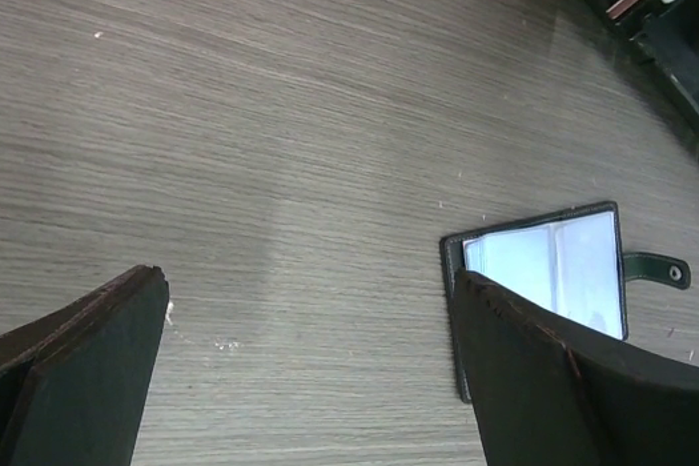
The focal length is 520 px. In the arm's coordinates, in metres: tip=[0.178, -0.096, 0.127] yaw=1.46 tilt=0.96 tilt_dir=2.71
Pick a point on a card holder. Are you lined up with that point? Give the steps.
Card holder: at (551, 264)
Spot straight below the gripper: (210, 258)
Gap right in the picture ~ 0.224 m
Gap up in the picture ~ -0.009 m
Picture right, in the arm's axes = (cos(yaw), sin(yaw)) = (cos(1.46), sin(1.46)) = (0.111, 0.994)
Picture up, in the arm's axes = (-sin(yaw), cos(yaw)) = (-0.994, 0.111)
Move = gap right * picture right + gap up * picture up = 0.224 * (0.111, 0.994) + (-0.009) * (-0.994, 0.111) = (0.034, 0.222) m
Target = tip + move = (0.178, -0.096) + (0.034, 0.222) = (0.212, 0.126) m
Length of the move = sqrt(0.034**2 + 0.222**2) = 0.225 m
Lined up (within 0.02 m)? 0.225 >= 0.02, so no
